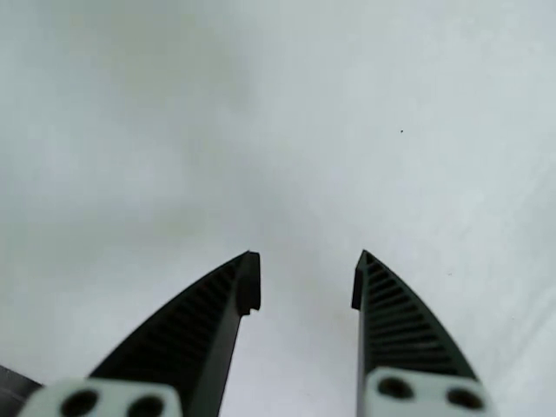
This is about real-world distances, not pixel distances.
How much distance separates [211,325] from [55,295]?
0.590 ft

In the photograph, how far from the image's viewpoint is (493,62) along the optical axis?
0.18 meters

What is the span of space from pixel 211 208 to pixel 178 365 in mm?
130

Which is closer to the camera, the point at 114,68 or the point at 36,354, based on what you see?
the point at 114,68

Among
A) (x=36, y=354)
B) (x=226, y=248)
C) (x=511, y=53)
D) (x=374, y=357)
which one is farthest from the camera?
(x=36, y=354)

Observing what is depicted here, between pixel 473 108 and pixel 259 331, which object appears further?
pixel 259 331

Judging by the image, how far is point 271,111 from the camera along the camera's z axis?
0.628 ft

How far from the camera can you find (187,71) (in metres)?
0.19

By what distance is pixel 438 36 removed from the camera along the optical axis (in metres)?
0.17

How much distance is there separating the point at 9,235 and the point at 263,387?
0.564ft

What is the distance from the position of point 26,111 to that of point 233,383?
0.19 meters

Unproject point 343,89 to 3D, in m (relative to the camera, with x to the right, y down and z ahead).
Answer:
(0.031, -0.057, 0.185)

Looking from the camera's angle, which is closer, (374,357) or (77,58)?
(374,357)

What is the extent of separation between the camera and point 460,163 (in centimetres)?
18.9

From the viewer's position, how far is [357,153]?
0.19 meters

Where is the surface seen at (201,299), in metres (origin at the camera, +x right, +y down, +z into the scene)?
(-0.021, 0.024, 0.105)

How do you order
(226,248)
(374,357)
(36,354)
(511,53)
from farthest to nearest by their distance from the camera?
(36,354) > (226,248) > (511,53) > (374,357)

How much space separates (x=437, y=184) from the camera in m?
0.19

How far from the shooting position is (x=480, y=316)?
0.688 feet

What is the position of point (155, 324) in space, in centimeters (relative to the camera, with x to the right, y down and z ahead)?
(-3.0, 2.8, 9.5)

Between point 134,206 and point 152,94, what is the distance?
0.06 m

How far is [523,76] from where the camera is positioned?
0.18 m
